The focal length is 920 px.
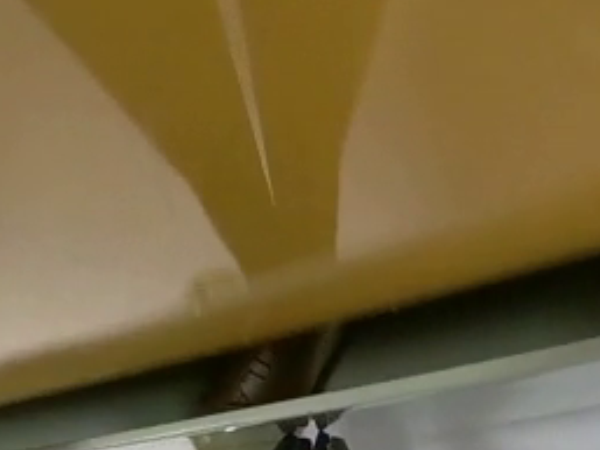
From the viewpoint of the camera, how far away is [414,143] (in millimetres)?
79

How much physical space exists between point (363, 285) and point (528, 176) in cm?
2.5

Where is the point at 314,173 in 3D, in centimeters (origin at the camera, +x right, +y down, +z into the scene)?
(0.1, -0.4, 8.4)

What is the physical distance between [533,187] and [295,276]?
0.029m

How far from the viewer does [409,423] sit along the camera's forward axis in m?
0.210

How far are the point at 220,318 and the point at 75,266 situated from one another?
0.059ft

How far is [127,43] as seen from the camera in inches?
2.84

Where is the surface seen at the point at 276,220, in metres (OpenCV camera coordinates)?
(-0.002, 0.000, 0.091)

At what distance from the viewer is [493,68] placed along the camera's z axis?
7.2 cm

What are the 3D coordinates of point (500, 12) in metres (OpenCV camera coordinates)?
(0.014, -0.015, 0.067)

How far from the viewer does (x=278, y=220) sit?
0.297 feet

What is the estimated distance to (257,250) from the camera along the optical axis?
96 mm

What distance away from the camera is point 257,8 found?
68 mm

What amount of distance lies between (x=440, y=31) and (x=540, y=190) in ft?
0.070

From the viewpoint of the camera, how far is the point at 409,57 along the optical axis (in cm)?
7.1

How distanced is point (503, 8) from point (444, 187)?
0.021 metres

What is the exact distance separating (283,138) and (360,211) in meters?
0.012

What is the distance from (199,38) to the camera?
0.233ft
